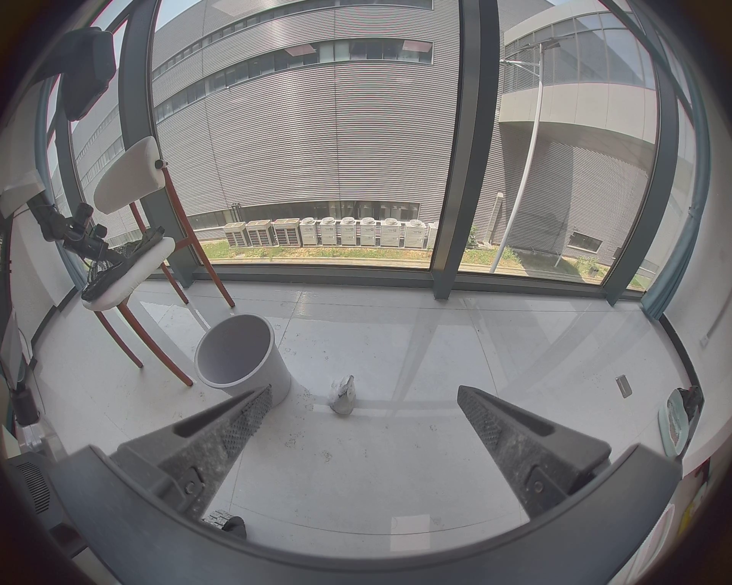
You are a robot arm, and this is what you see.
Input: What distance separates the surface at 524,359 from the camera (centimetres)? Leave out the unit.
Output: 63.7
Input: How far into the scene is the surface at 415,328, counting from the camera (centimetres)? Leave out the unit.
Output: 77.5
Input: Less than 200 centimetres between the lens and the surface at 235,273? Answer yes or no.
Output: yes
